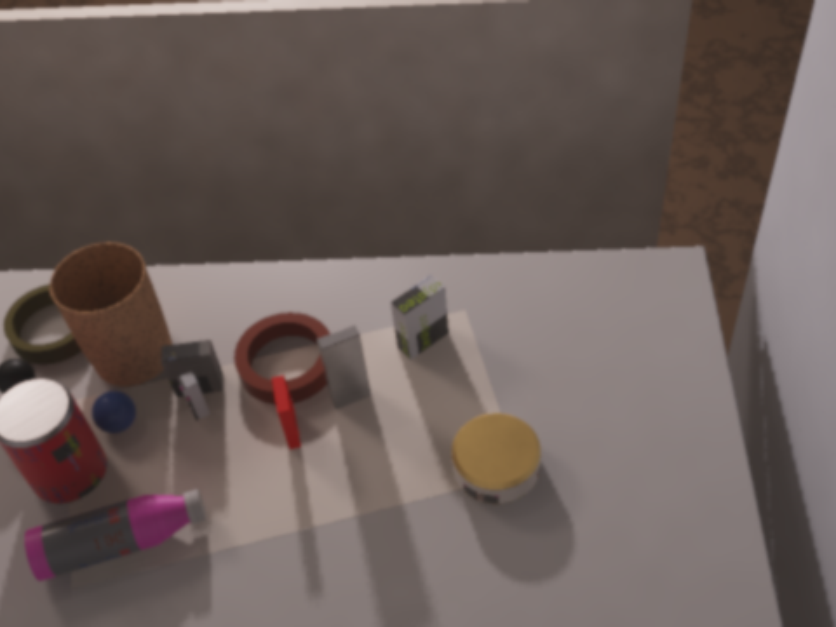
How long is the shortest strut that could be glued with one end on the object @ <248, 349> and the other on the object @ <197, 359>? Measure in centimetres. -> 1.5cm
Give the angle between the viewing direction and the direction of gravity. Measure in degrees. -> 39 degrees
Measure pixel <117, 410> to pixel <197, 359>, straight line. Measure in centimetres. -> 9.1cm
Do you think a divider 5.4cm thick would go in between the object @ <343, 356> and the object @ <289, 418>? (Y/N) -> N
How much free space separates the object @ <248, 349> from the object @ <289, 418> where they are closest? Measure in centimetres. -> 1.1cm
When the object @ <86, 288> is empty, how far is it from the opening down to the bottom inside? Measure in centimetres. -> 12.0cm
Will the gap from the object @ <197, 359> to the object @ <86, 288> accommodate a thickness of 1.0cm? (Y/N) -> Y
